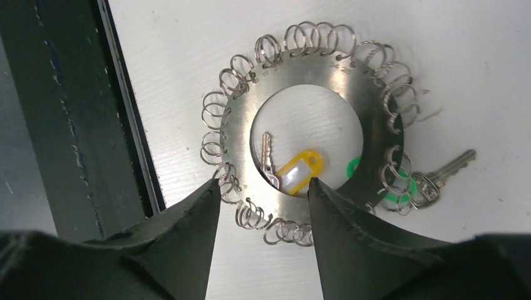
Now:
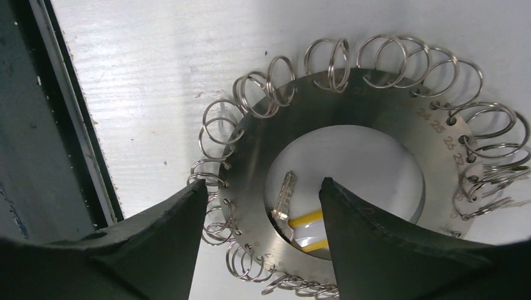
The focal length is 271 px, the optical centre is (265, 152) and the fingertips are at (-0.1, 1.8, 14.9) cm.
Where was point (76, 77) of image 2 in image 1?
[135, 101]
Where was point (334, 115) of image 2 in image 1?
[281, 82]
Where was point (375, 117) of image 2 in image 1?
[305, 76]
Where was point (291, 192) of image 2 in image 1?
[270, 148]
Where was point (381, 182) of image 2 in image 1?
[328, 123]
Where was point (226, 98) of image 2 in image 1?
[215, 89]
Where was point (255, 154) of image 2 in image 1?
[239, 122]
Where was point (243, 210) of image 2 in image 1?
[239, 169]
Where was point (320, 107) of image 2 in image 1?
[270, 79]
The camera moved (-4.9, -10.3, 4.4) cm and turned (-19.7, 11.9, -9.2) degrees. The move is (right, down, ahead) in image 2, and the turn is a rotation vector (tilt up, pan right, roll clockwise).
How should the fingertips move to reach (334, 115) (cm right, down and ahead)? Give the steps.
Match in image 1: (281, 82)
Lens distortion: small
Corrected for the turn = (281, 82) rotated by (19.7, -11.9, 9.2) degrees = (243, -33)
Shift in y = -33 − 115 = -148 px
Pixels from centre = -33 − 152 = -185 px
Depth = (focal length × move down − pixels from centre × move ahead) ÷ shift = (271 × (-10.3) − (-185) × 4.4) ÷ (-148) = (-2791.3 − (-814)) ÷ (-148) = -1977.3 ÷ (-148) = 13.4 cm
Right of the camera = (x − centre x) × depth ÷ focal length = (334 − 265) × 13.4 ÷ 271 = 3.4 cm
Down from the camera = (y − centre y) × depth ÷ focal length = (115 − 152) × 13.4 ÷ 271 = -1.8 cm
Offset = (right, down, depth) − fingertips = (3.4, -1.8, 13.4) − (-0.1, 1.8, 14.9) = (3.5, -3.6, -1.5) cm
Between the fingers? no
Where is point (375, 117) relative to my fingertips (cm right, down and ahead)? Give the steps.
Match in image 1: (305, 76)
Lens distortion: small
Corrected for the turn = (305, 76) rotated by (19.7, -11.9, 9.2) degrees = (272, -34)
Shift in y = -34 − 117 = -151 px
Pixels from centre = -34 − 152 = -186 px
Depth = (focal length × move down − pixels from centre × move ahead) ÷ shift = (271 × (-10.3) − (-186) × 4.4) ÷ (-151) = (-2791.3 − (-818.4)) ÷ (-151) = -1972.9 ÷ (-151) = 13.1 cm
Right of the camera = (x − centre x) × depth ÷ focal length = (375 − 265) × 13.1 ÷ 271 = 5.3 cm
Down from the camera = (y − centre y) × depth ÷ focal length = (117 − 152) × 13.1 ÷ 271 = -1.7 cm
Offset = (right, down, depth) − fingertips = (5.3, -1.7, 13.1) − (-0.1, 1.8, 14.9) = (5.4, -3.5, -1.8) cm
Between the fingers? no
